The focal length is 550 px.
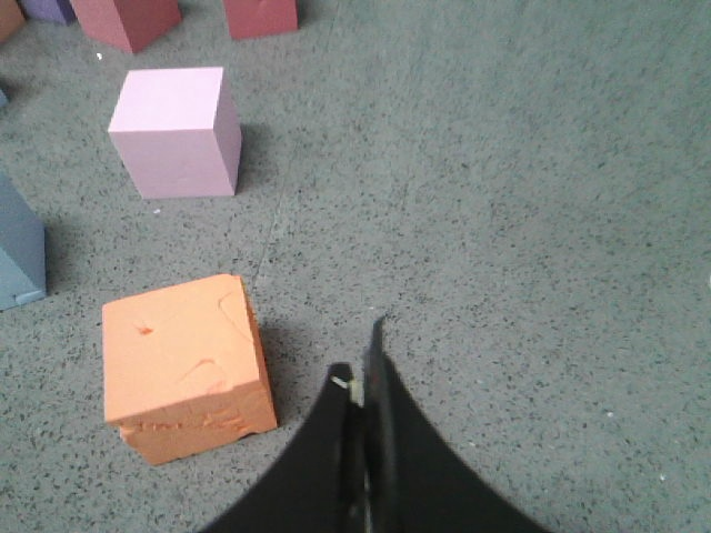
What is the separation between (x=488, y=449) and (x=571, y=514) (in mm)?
44

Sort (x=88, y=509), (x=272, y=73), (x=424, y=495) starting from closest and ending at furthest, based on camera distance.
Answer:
(x=424, y=495), (x=88, y=509), (x=272, y=73)

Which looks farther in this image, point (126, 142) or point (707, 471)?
point (126, 142)

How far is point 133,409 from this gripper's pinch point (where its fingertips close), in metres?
0.143

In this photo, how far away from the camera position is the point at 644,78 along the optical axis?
17.37 inches

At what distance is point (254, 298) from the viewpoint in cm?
32.3

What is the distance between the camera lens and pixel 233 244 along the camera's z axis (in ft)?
1.141

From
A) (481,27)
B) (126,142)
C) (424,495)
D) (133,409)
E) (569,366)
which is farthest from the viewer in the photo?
(481,27)

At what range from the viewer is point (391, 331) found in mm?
308

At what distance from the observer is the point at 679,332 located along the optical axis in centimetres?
30.5

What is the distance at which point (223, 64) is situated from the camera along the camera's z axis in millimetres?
462

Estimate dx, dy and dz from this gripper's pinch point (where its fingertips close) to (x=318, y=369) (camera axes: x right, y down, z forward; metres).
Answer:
(-0.021, 0.030, 0.179)

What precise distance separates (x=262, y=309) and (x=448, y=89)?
0.791 ft

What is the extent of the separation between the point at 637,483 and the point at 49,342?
0.312 metres

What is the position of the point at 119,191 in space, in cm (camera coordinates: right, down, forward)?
(-16.0, -4.3, 37.8)

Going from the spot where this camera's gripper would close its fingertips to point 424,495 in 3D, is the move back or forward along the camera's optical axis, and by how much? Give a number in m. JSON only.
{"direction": "back", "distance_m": 0.048}

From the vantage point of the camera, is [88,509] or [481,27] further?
[481,27]

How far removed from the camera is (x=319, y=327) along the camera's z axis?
0.311 m

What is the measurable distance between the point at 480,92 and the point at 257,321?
0.850ft

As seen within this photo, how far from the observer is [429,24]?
0.494m

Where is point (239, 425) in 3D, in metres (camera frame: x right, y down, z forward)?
(-0.053, 0.082, 0.260)

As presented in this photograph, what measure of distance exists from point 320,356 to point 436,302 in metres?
0.075

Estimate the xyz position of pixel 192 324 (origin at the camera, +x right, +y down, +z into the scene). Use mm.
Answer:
(-71, 32, 246)

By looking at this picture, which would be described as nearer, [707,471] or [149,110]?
[707,471]

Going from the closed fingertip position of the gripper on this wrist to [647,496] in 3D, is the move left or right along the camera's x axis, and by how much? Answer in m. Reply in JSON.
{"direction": "right", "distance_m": 0.133}

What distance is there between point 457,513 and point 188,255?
30.4 cm

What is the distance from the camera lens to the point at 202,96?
0.342 m
